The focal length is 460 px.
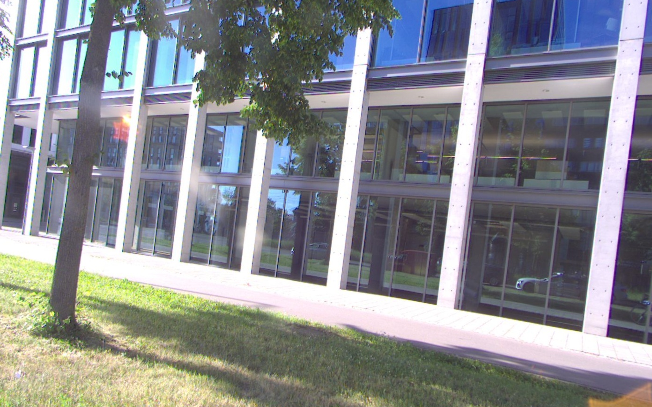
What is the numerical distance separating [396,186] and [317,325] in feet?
29.6

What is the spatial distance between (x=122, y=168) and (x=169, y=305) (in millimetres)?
18271

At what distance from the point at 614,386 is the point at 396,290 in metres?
11.5

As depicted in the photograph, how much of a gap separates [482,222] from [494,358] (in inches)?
380

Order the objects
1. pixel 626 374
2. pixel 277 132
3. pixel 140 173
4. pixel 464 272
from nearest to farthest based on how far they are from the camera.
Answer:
pixel 277 132 → pixel 626 374 → pixel 464 272 → pixel 140 173

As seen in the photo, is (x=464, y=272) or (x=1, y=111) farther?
(x=1, y=111)

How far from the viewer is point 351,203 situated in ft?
51.2

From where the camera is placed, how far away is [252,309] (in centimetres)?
943

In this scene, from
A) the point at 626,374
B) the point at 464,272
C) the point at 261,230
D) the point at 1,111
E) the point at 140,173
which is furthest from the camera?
the point at 1,111

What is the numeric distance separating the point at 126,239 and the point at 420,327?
51.6ft

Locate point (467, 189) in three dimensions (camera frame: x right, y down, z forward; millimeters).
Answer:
(4099, -374, 13763)

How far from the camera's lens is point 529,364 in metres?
7.59

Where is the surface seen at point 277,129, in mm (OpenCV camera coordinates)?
(-697, -1015, 6722)

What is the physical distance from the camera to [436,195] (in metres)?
16.0

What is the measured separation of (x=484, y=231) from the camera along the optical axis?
55.0ft

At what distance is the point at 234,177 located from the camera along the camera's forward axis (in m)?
20.4

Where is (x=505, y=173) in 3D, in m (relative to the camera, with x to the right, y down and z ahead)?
(9.42, -1.50, 25.11)

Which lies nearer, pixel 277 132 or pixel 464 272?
pixel 277 132

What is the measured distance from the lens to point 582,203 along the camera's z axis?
45.8 ft

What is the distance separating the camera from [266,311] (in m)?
9.51

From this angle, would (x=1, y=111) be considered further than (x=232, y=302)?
Yes

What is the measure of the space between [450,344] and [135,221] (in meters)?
17.0

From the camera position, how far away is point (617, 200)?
472 inches
